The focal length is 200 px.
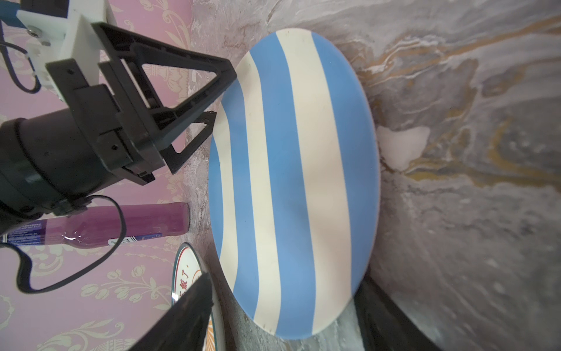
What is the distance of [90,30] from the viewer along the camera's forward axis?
151mm

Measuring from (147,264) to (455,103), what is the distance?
21.41 inches

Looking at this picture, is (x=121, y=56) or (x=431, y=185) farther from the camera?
(x=121, y=56)

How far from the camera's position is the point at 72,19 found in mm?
140

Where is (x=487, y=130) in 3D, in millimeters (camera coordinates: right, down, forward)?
(68, -12, 65)

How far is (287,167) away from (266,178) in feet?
0.083

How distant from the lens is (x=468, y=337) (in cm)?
6.7

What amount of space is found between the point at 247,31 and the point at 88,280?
0.491m

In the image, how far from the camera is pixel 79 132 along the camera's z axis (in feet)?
0.410

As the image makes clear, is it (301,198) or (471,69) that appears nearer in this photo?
(471,69)

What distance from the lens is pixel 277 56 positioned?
139 millimetres

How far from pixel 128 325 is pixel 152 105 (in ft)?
1.689

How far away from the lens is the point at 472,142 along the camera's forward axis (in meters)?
0.068

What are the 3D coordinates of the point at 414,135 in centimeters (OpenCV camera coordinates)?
(5.4, -1.4, 8.1)

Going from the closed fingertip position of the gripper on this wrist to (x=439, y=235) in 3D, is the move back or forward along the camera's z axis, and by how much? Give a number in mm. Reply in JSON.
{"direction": "back", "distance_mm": 21}

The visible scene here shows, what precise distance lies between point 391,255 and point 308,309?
0.186ft

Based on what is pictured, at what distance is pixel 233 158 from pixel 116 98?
0.104 meters

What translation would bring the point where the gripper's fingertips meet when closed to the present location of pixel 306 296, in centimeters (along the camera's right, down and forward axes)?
(1.5, 1.8, 2.1)

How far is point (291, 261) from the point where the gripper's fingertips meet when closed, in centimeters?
3.5

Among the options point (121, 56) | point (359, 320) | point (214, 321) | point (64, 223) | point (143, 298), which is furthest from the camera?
point (143, 298)

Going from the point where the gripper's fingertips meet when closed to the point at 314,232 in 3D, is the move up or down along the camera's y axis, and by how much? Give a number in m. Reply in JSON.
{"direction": "up", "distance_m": 0.018}

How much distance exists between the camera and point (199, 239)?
11.60 inches

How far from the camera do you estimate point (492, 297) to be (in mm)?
63

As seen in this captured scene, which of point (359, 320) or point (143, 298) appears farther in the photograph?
point (143, 298)

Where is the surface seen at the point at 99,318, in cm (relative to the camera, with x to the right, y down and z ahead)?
(-35.7, 26.9, 38.3)

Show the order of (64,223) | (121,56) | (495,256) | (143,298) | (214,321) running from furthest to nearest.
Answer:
(143,298), (64,223), (214,321), (121,56), (495,256)

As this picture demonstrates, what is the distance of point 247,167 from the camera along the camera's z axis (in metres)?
0.176
